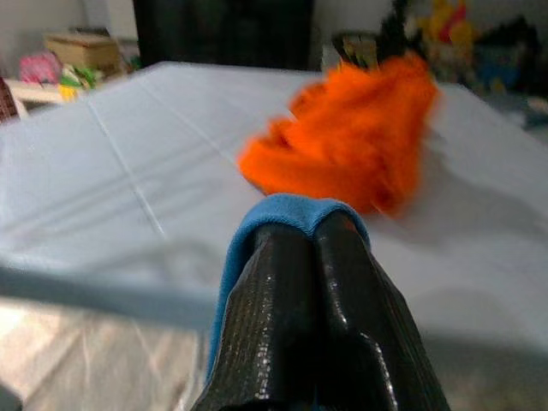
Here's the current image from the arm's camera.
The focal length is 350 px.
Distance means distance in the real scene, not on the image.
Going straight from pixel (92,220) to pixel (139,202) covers 0.042 m.
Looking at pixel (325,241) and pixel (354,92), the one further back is pixel (354,92).
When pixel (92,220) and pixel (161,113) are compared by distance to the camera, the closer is pixel (92,220).
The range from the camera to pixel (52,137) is 0.429 m.
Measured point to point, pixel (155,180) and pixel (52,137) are 0.180 m apart.
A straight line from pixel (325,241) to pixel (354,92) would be 0.268 m long.
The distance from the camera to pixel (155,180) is 0.352 m.
